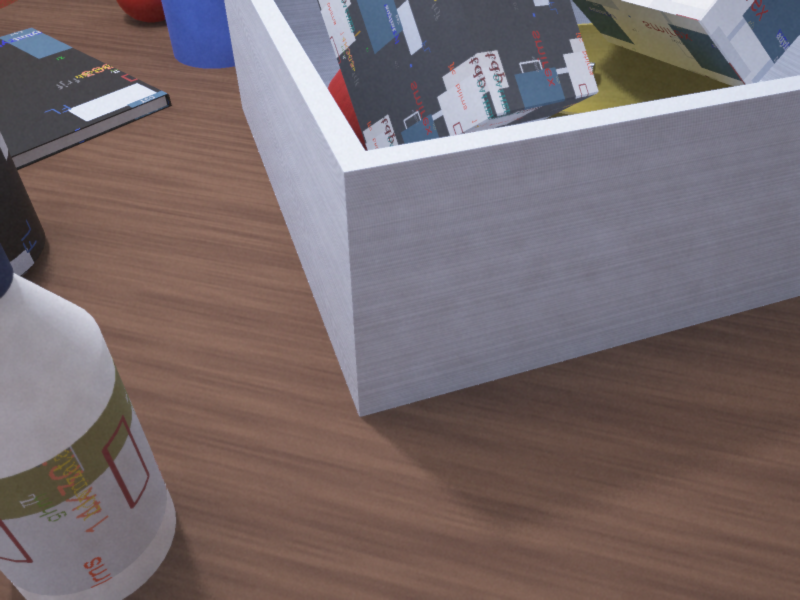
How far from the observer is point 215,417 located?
28.5cm

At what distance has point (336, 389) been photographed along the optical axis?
0.971 feet

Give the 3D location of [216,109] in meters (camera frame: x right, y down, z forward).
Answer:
(-0.135, -0.140, 0.493)

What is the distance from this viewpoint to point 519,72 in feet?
0.906

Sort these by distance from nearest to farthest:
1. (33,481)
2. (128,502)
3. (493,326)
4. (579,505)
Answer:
1. (33,481)
2. (128,502)
3. (579,505)
4. (493,326)

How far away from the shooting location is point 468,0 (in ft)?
0.872

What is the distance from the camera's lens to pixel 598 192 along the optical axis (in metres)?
0.246

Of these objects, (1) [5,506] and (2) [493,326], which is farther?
(2) [493,326]

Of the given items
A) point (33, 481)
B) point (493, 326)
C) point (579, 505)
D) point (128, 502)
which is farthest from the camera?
point (493, 326)

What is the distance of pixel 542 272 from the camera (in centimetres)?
26.4

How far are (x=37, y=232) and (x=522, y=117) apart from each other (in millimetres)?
257

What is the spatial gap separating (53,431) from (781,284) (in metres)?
0.321

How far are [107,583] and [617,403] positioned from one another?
20.8 centimetres

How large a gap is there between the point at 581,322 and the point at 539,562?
105 millimetres

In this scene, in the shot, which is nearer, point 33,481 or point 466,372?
point 33,481

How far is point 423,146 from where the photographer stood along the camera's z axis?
0.215m

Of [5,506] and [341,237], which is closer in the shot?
[5,506]

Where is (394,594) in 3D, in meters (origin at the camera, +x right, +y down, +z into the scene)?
(-0.002, 0.101, 0.229)

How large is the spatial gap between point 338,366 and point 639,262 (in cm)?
13.9

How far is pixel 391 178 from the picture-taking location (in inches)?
8.32

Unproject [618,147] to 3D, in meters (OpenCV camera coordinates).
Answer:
(0.077, -0.053, 0.235)

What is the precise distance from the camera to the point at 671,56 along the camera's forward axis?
40.1 cm

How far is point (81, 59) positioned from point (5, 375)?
0.455 meters
